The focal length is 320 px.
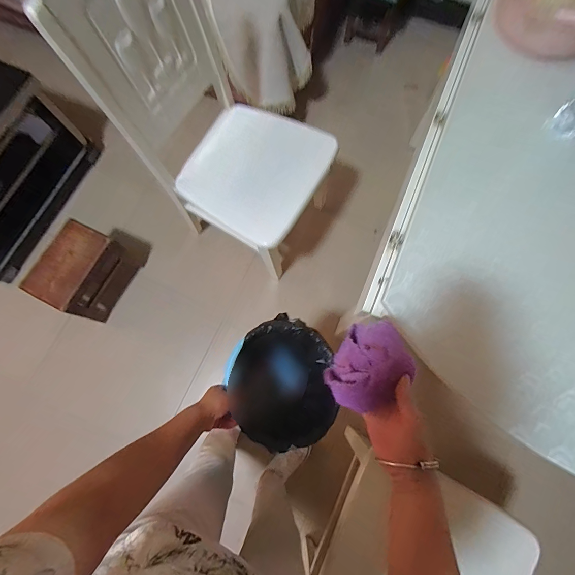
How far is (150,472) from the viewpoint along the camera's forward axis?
16.88 inches

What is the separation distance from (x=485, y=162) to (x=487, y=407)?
25.39 inches

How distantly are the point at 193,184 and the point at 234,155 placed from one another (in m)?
0.16

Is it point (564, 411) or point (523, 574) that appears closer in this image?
point (564, 411)

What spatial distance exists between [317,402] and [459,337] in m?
0.32

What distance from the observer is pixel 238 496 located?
1258 mm

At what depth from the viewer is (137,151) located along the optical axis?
0.89 m

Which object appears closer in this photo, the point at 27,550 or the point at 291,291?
the point at 27,550

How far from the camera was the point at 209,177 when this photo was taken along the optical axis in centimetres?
102.0

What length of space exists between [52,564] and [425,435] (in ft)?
4.10

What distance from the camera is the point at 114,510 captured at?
1.209 ft

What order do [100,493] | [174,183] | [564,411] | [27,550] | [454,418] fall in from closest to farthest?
[27,550], [100,493], [564,411], [174,183], [454,418]

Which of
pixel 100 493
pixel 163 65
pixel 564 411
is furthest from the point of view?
pixel 163 65

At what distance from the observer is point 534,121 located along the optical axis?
755mm

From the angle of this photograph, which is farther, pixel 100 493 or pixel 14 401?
pixel 14 401

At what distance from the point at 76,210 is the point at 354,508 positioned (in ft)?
5.24

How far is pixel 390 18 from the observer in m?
1.55

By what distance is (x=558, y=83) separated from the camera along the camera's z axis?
0.70 m

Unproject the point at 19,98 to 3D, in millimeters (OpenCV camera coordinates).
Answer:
(-957, -672, 1136)

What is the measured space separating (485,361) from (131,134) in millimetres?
967

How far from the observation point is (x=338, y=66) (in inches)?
57.81

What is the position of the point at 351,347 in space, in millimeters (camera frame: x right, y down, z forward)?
(91, 85, 452)

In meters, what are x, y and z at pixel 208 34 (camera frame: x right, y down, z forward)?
(-0.221, -0.706, 0.888)
